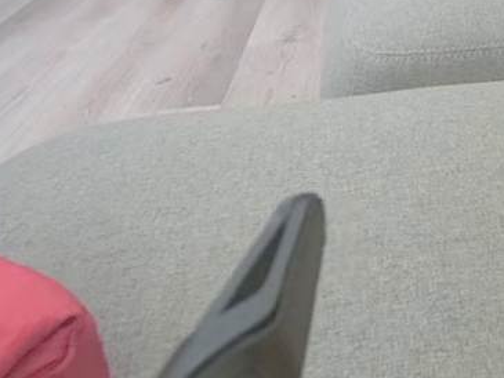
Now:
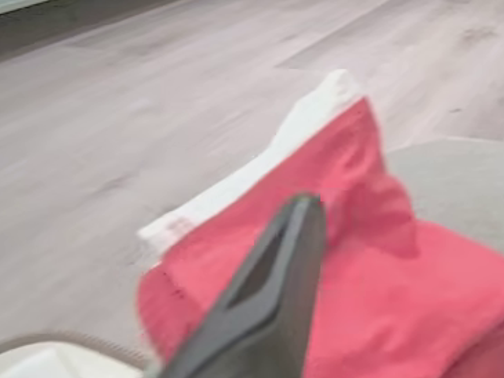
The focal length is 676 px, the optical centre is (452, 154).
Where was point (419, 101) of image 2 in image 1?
[120, 79]
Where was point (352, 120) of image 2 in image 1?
out of view
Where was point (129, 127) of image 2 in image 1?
out of view
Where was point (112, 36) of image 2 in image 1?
out of view
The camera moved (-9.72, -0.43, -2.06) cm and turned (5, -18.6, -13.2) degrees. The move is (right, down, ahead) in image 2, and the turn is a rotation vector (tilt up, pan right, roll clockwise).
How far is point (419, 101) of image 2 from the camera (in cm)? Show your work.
Same point in image 1: (120, 79)
Lens distortion: small
Without the rotation = (120, 79) rotated by (-5, 18.6, 13.2) degrees = (379, 100)
Disparity in x = 379 − 419 = -40 px
Pixels from centre = 379 − 452 = -73 px
Depth = (focal length × move right − pixels from centre × move ahead) / disparity = (676 × (-9.72) − (-73) × (-2.06)) / (-40) = (-6570.72 − 150.38) / (-40) = -6721.1 / (-40) = 168.0 cm
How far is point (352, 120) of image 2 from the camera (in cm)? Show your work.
Same point in image 1: out of view, so can't triangulate
Depth by eye ≈ 30.9 cm
